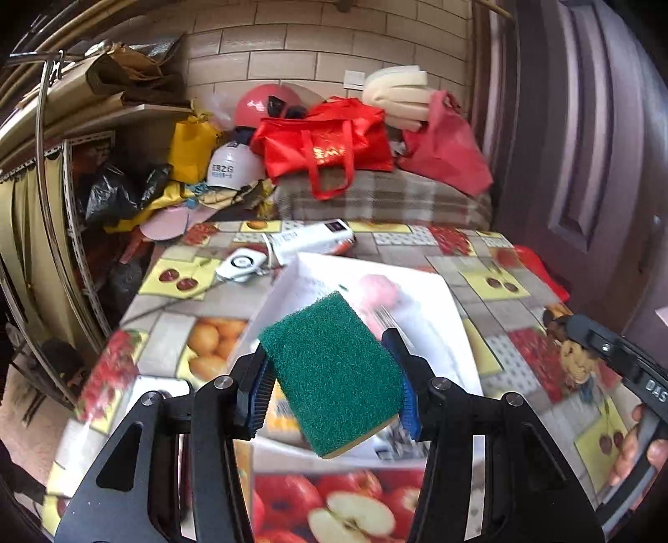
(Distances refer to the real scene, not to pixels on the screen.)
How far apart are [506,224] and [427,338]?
757mm

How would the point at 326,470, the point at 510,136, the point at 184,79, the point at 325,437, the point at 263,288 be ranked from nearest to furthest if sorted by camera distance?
the point at 325,437
the point at 326,470
the point at 263,288
the point at 510,136
the point at 184,79

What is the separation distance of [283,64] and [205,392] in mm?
1117

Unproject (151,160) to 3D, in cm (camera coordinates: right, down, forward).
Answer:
(-69.3, -43.7, 74.5)

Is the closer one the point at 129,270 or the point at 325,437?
the point at 325,437

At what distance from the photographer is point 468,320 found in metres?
0.369

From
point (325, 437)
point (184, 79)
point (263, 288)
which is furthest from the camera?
point (184, 79)

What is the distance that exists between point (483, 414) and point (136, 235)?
1028 millimetres

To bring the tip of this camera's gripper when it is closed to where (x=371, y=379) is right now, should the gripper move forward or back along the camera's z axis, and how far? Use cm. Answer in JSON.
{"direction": "back", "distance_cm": 4.5}

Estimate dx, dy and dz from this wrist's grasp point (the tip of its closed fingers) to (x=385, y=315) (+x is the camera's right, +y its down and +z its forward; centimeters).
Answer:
(6.3, 1.3, 15.3)

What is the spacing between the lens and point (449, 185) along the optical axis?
2.353ft

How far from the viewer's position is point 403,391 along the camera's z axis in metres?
0.081

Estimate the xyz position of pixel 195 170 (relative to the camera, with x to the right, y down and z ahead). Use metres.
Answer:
(-0.455, -0.347, 0.731)

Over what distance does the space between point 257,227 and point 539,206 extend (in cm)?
98.2

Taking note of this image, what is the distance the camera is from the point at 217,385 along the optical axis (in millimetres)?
73

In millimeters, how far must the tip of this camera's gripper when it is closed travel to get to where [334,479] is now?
146

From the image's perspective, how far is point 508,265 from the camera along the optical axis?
1.774 feet

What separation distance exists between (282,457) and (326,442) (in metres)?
0.155

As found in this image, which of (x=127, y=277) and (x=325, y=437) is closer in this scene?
(x=325, y=437)

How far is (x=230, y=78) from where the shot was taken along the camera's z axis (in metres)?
0.756

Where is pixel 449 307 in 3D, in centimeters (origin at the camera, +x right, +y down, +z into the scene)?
(17.6, 5.0, 35.1)

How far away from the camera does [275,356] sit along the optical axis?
93mm

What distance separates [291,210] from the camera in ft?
2.486

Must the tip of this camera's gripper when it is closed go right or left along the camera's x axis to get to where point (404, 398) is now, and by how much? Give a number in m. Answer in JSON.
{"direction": "right", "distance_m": 0.026}

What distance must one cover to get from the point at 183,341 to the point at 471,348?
0.390 meters

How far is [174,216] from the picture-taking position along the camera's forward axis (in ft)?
2.347

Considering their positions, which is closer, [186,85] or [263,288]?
[263,288]
